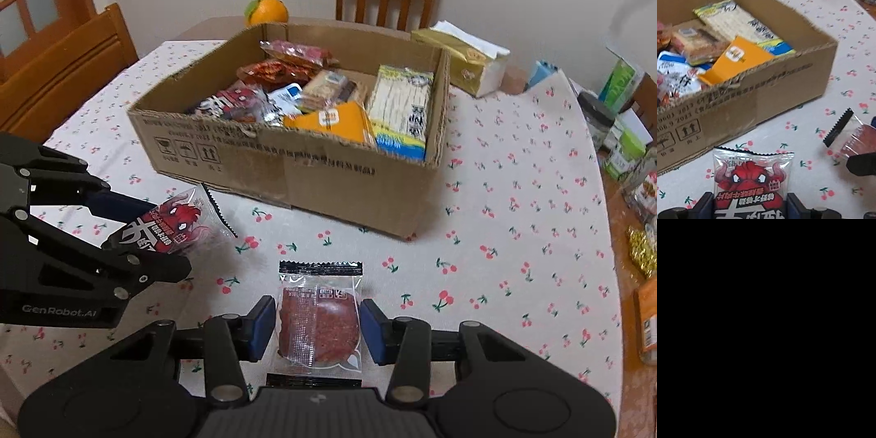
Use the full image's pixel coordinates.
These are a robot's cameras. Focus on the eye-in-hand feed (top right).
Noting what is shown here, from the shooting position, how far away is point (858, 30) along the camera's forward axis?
0.42m

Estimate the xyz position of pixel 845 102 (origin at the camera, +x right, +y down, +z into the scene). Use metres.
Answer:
(0.097, -0.010, 0.291)

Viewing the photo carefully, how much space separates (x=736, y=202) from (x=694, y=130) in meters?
0.08

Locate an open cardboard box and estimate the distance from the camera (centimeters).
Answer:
[720,113], 20.3 centimeters

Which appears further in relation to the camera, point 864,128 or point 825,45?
point 825,45

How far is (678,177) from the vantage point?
0.21 metres

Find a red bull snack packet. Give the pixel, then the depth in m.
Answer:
(751, 192), 0.144 m

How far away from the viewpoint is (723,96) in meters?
0.19

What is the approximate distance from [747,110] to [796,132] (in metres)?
0.06

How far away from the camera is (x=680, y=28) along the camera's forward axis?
364mm

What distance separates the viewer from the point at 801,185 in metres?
0.22

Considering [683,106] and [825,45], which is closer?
[683,106]

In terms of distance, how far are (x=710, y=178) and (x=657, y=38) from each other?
203 millimetres

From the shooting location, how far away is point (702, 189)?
0.21 metres

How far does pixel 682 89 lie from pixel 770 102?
0.319 feet

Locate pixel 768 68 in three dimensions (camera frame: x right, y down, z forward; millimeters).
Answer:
(2, -34, 198)

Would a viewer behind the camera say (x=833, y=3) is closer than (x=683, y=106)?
No

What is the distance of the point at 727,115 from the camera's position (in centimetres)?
21.1

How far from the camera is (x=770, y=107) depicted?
241 millimetres
